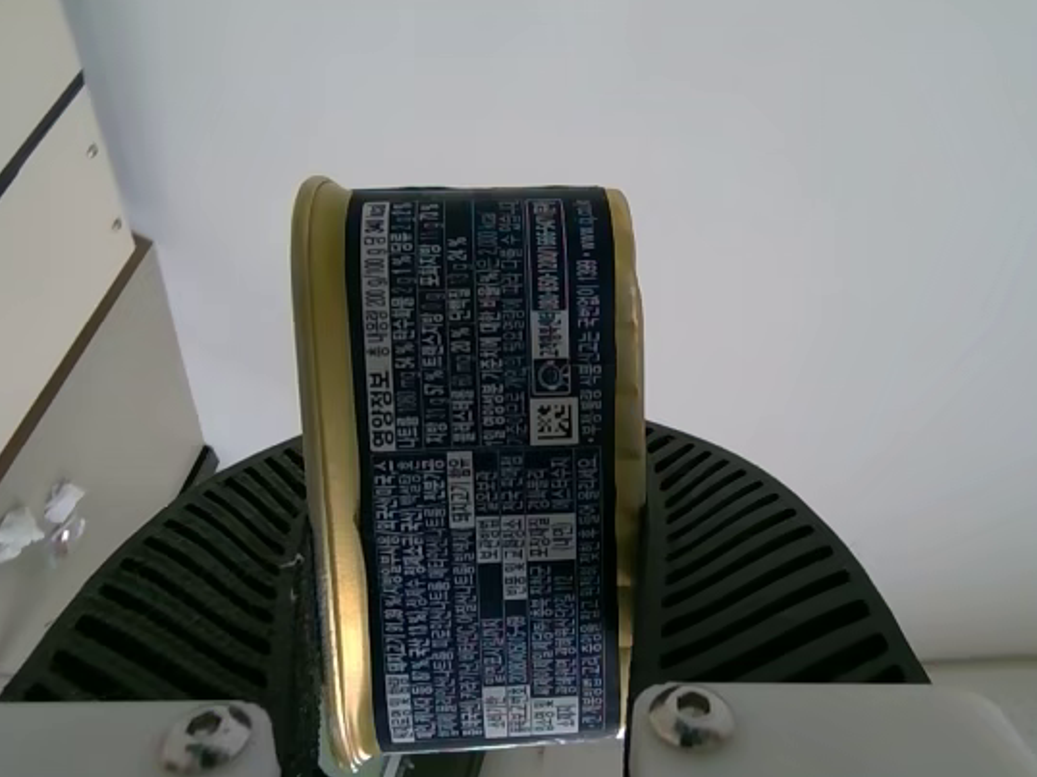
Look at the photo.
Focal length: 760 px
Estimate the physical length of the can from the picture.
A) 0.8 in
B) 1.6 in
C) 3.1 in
C) 3.1 in
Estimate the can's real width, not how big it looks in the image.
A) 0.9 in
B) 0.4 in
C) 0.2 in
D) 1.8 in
D) 1.8 in
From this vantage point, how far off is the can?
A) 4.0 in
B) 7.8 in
A) 4.0 in
